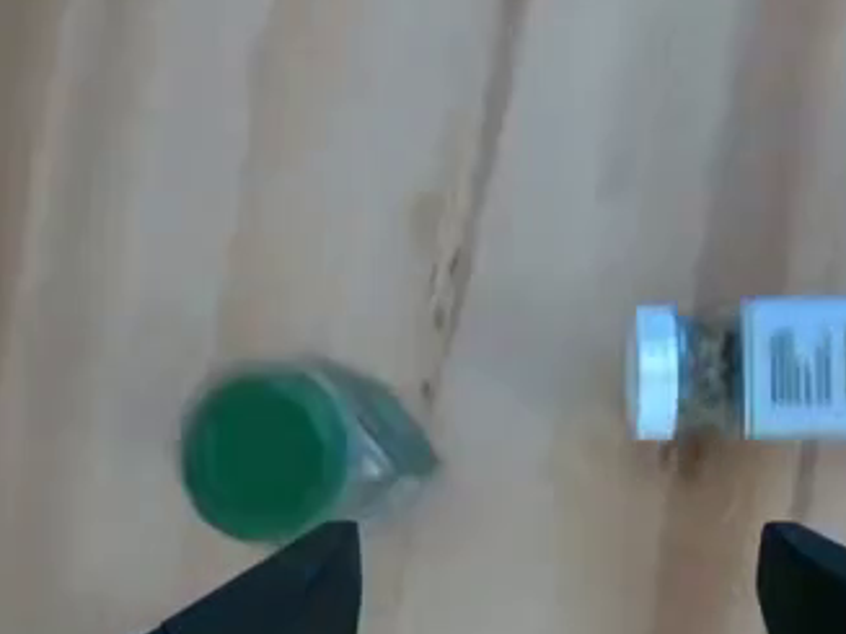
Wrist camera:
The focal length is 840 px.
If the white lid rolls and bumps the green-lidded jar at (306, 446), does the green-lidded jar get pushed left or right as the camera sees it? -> left
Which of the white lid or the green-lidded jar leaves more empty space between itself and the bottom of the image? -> the white lid
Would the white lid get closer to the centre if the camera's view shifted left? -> no
